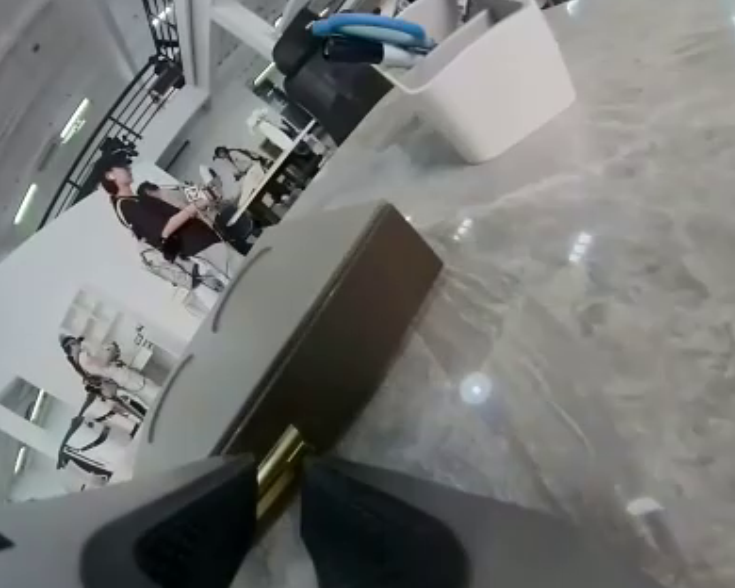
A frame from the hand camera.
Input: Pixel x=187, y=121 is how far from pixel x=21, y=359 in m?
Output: roughly 4.66 m
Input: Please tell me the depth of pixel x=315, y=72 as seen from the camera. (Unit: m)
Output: roughly 1.14 m
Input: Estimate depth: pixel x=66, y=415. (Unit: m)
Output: roughly 3.25 m
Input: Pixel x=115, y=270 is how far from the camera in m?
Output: roughly 2.58 m
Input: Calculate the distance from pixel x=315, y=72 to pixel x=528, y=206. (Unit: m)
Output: roughly 1.44 m
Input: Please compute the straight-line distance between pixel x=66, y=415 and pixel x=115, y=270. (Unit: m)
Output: roughly 3.96 m
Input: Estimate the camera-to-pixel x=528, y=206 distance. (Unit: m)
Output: roughly 0.13 m
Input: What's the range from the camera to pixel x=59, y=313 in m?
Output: roughly 2.21 m
